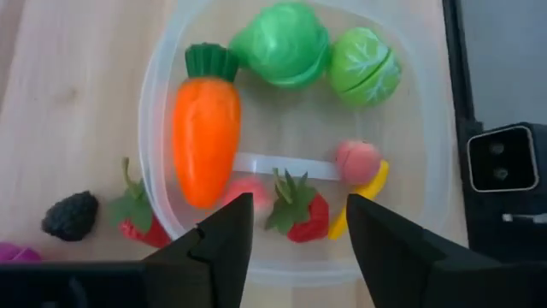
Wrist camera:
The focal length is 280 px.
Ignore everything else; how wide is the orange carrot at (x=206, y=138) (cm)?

3.6 centimeters

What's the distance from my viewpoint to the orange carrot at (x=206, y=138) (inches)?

5.6 inches

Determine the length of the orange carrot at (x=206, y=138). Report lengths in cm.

8.9 centimeters

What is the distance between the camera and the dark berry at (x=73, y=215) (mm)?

144 millimeters

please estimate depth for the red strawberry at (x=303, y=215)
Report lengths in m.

0.155 meters

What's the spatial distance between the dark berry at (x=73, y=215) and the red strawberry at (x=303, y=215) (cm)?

12.3 centimeters

